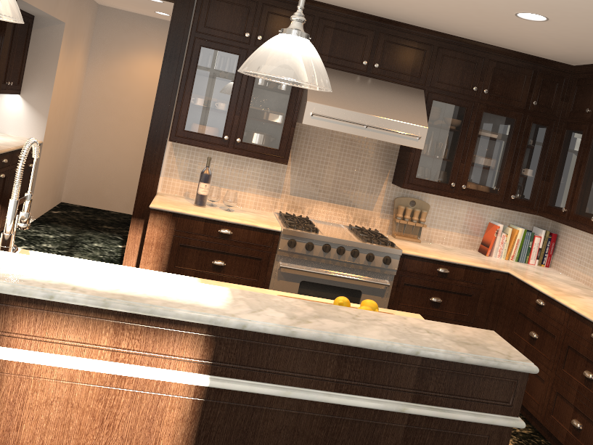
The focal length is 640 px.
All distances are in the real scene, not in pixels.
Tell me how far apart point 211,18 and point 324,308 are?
3099mm

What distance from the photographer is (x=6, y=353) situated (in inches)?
72.2

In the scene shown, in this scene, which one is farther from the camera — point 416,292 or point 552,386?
point 416,292

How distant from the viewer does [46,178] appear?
24.1ft

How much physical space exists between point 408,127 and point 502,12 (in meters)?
1.15

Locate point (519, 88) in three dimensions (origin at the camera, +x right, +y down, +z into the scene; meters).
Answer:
(1.79, -1.08, 5.02)

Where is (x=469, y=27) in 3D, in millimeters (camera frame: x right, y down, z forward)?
(1225, -1382, 4406)

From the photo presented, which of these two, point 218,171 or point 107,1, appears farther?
point 107,1

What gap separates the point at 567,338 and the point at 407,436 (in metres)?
2.45

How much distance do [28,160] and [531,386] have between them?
5074 mm

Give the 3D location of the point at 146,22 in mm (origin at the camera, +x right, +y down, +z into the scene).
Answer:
(-1934, -2586, 8166)

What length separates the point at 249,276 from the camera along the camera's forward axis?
4706 mm

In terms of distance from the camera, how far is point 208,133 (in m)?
4.77

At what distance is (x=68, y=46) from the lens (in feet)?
22.9

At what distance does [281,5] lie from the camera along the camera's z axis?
465 cm

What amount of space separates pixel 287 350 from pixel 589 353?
2640 mm

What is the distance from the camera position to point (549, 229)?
18.4ft

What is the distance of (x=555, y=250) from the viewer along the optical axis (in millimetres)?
5452

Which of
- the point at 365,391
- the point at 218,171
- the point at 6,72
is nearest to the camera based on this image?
the point at 365,391

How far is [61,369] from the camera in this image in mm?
1878

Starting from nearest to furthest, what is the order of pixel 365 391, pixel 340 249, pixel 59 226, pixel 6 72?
pixel 365 391 → pixel 340 249 → pixel 6 72 → pixel 59 226

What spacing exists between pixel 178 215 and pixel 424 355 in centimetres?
286

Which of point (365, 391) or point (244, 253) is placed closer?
point (365, 391)
